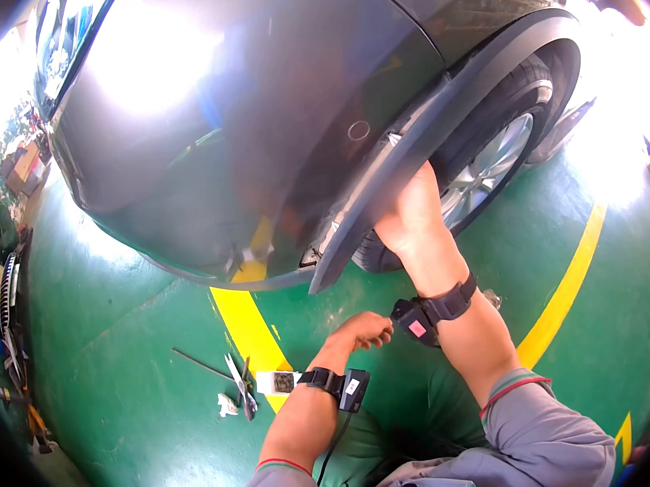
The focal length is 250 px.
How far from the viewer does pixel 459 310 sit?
0.800ft

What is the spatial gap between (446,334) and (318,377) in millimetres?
193

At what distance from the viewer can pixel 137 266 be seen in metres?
0.813

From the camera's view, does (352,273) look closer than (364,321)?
No

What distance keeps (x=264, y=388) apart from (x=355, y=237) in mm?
567

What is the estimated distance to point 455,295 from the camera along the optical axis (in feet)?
0.795

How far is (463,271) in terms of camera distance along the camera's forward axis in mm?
249

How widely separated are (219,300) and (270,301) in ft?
0.567

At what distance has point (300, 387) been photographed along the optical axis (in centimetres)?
33.1

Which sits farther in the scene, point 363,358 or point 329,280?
point 363,358

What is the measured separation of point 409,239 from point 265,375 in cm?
56.5

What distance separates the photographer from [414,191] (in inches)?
9.05

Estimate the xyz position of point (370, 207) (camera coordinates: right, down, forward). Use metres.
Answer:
(0.043, -0.034, 0.230)

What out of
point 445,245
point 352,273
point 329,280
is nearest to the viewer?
point 445,245

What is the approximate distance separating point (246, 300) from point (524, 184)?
127.3 cm

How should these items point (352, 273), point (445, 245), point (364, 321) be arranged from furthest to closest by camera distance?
1. point (352, 273)
2. point (364, 321)
3. point (445, 245)

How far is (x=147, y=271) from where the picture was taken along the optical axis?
80.2cm

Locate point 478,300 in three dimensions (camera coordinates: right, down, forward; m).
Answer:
(0.180, 0.070, 0.249)

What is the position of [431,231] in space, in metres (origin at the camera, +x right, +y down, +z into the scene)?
(0.108, -0.012, 0.238)

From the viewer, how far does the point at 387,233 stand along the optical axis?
264mm

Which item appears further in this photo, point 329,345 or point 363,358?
point 363,358

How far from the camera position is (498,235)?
78.1 centimetres

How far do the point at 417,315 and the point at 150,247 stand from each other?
1.819 feet
